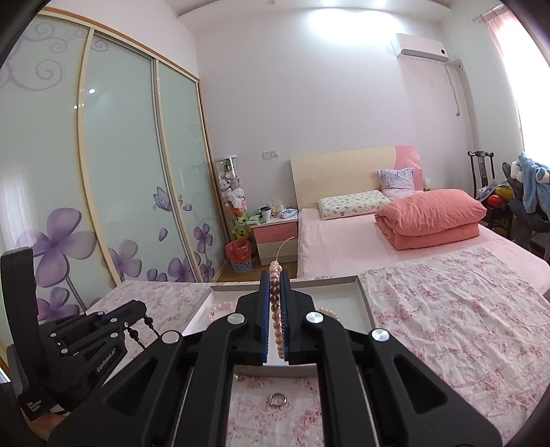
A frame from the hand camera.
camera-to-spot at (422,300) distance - 0.30 m
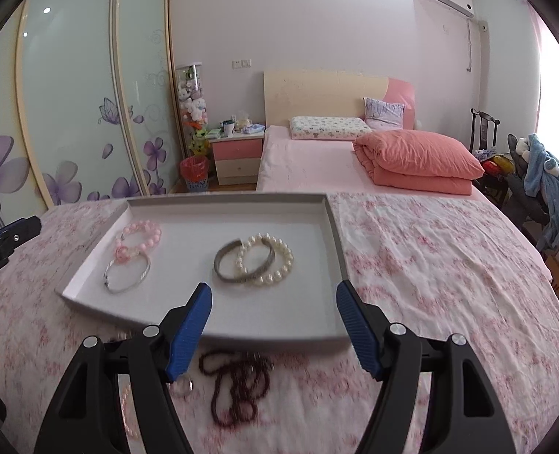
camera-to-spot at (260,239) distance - 0.27 m
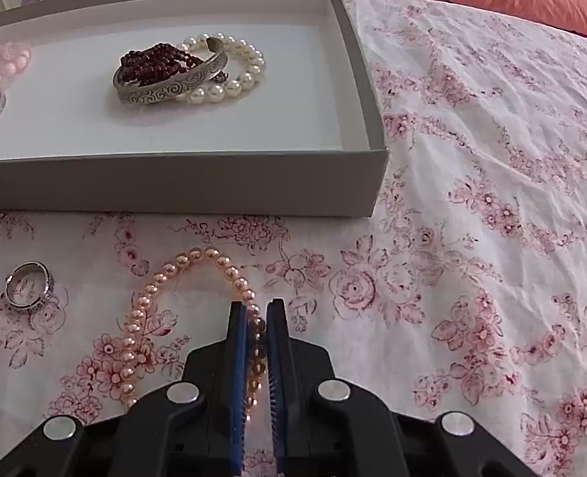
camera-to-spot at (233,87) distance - 0.19 m
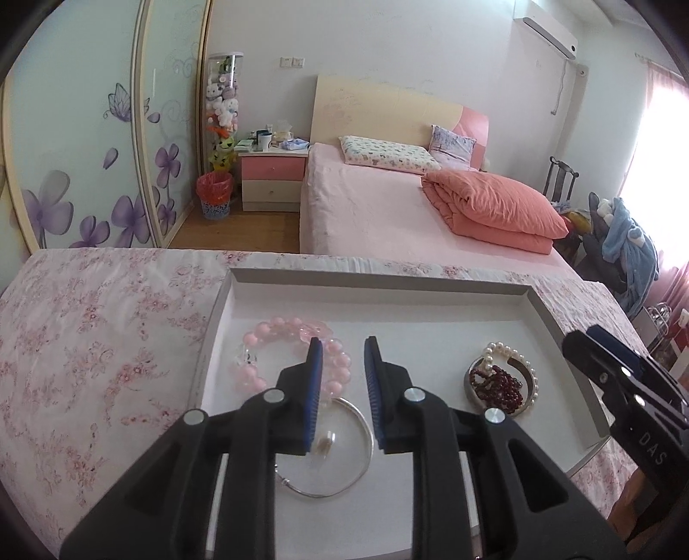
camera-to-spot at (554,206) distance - 1.68 m
